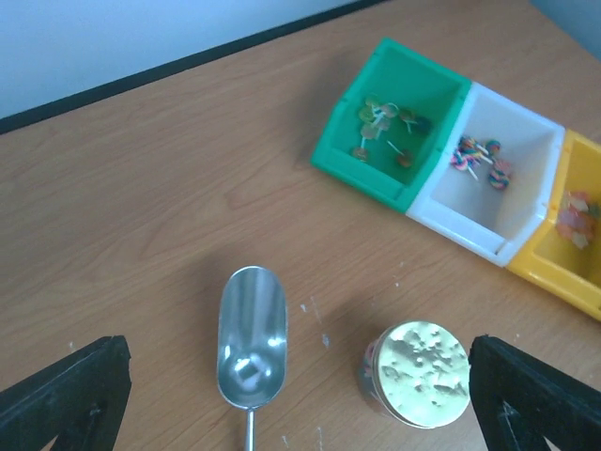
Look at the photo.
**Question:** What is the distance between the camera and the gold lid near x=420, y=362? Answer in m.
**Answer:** 0.301 m

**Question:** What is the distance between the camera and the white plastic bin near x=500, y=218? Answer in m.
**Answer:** 0.441 m

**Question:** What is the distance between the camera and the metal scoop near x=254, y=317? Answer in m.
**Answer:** 0.311 m

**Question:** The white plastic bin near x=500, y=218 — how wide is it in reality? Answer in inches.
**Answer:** 4.7 in

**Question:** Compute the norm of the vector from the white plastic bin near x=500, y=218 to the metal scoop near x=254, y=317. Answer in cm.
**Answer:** 32.3 cm

